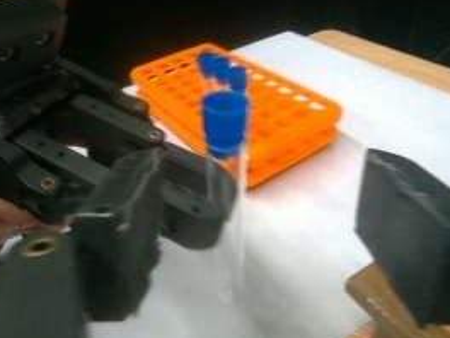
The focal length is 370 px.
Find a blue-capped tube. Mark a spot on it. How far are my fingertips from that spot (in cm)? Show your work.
Where the fingertips would meet: pixel (253, 178), depth ~ 11.2 cm
Blue-capped tube: pixel (225, 104), depth ~ 12.2 cm
Ahead = object depth - fingertip depth = 12.2 - 11.2 = 1.0 cm
Right of the fingertips ~ -0.8 cm
Down from the fingertips ~ -2.3 cm
Total distance = sqrt(ahead**2 + right**2 + down**2) = sqrt(1.0**2 + (-0.8)**2 + (-2.3)**2) = 2.6 cm
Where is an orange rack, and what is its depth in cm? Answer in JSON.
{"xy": [294, 116], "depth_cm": 34.7}
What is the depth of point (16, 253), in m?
0.07
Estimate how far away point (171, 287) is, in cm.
27.1
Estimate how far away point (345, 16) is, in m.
1.56
